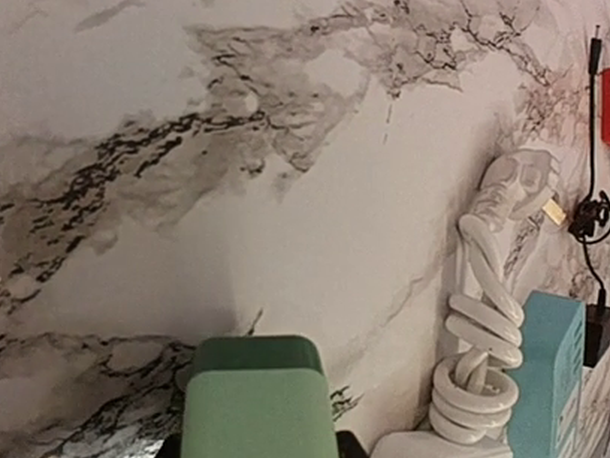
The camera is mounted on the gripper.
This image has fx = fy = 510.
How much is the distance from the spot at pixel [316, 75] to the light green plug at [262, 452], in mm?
~95 mm
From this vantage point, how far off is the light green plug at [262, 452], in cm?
~8 cm
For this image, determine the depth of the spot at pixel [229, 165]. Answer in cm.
~12 cm
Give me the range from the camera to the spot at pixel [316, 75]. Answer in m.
~0.13 m
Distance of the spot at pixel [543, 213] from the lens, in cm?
~26 cm
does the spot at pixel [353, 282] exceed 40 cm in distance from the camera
nope
